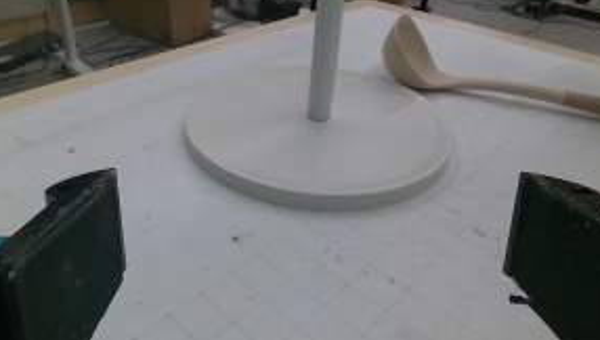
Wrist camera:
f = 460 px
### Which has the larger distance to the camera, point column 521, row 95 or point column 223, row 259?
point column 521, row 95

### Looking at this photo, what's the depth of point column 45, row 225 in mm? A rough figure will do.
70 millimetres

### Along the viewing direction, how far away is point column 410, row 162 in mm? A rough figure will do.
321 millimetres

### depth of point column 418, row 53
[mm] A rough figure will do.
443 millimetres

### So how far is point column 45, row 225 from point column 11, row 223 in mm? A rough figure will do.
230 millimetres

